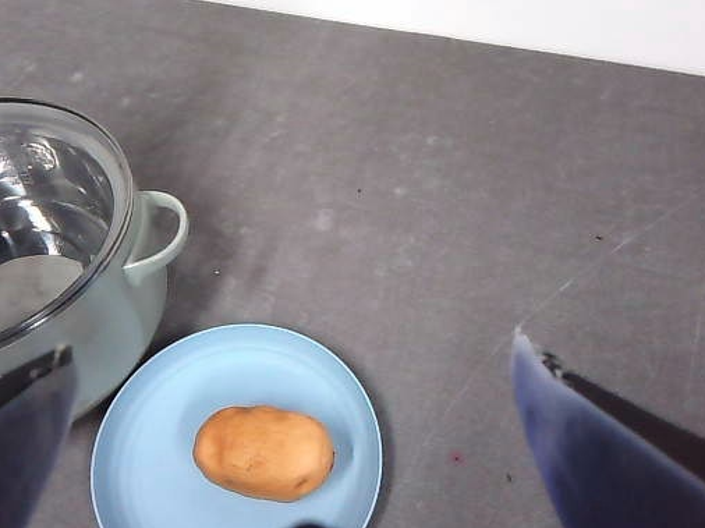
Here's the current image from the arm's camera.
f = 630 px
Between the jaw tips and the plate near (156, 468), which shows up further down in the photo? The plate near (156, 468)
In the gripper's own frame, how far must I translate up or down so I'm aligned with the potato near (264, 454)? Down by 20.1cm
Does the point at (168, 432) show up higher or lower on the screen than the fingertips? Lower
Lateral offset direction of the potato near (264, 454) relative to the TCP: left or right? Left
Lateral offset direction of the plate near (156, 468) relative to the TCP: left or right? Left
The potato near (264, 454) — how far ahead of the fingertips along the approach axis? Approx. 21.2cm
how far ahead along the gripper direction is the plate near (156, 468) Approx. 24.5cm
